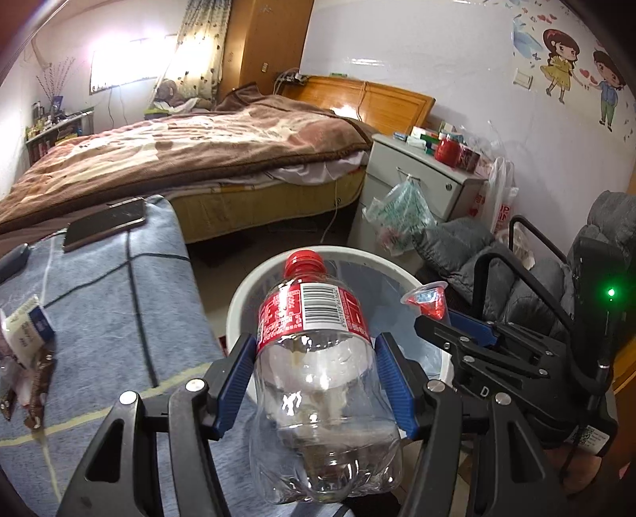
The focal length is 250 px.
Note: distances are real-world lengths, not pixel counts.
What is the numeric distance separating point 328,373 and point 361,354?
17mm

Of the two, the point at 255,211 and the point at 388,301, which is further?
the point at 255,211

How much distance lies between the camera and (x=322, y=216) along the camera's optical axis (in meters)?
1.071

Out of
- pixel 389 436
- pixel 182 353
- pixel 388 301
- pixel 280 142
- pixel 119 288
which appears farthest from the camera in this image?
pixel 280 142

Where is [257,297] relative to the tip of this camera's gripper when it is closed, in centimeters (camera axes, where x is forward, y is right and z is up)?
(12.9, -6.2, 1.0)

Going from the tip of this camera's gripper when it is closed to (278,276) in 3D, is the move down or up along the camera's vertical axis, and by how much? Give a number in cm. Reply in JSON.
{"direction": "up", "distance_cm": 3.3}

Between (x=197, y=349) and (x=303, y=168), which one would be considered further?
(x=303, y=168)

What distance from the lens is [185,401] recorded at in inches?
2.53

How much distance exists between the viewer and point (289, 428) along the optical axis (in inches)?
3.05

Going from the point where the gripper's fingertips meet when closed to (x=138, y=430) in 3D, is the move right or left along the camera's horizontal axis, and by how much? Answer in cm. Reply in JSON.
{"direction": "left", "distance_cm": 5.3}

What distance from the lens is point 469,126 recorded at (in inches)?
32.63

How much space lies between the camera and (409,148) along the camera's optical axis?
2.438ft

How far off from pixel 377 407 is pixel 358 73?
1833 mm

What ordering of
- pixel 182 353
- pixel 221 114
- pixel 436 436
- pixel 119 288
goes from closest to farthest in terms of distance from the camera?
pixel 436 436 < pixel 182 353 < pixel 119 288 < pixel 221 114

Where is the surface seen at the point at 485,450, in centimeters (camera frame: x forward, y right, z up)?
(4.8, 5.4, -5.5)

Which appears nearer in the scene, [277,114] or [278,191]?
[278,191]

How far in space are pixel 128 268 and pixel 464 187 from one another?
0.854m

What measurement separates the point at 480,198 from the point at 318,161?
65.7 centimetres

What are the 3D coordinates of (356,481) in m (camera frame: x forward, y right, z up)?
(0.063, 0.015, -0.073)

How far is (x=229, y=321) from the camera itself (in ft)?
0.699

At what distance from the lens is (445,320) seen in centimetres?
16.9

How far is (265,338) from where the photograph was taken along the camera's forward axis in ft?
0.363

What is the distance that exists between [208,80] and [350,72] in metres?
1.576

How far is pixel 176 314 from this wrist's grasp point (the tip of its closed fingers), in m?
0.147

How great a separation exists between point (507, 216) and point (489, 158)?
247mm

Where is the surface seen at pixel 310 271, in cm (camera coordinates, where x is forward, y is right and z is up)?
(14.3, -0.3, 0.2)

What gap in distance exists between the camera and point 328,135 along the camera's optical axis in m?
0.889
